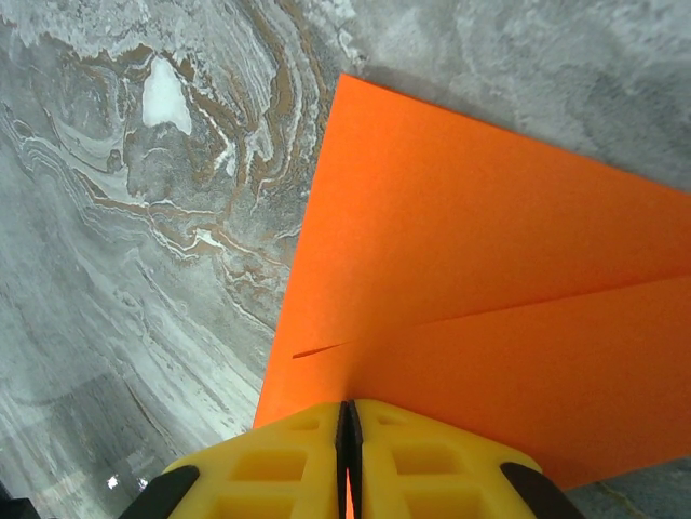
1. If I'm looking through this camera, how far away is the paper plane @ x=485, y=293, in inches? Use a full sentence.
The estimated depth of the paper plane @ x=485, y=293 from the camera is 3 in.
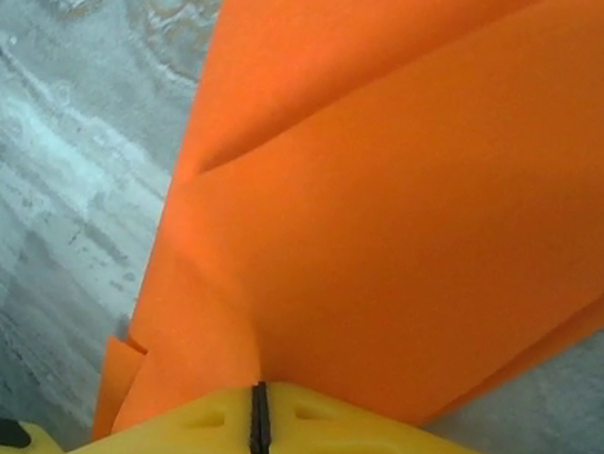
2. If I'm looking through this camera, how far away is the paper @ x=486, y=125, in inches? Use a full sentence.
The estimated depth of the paper @ x=486, y=125 from the camera is 3 in.
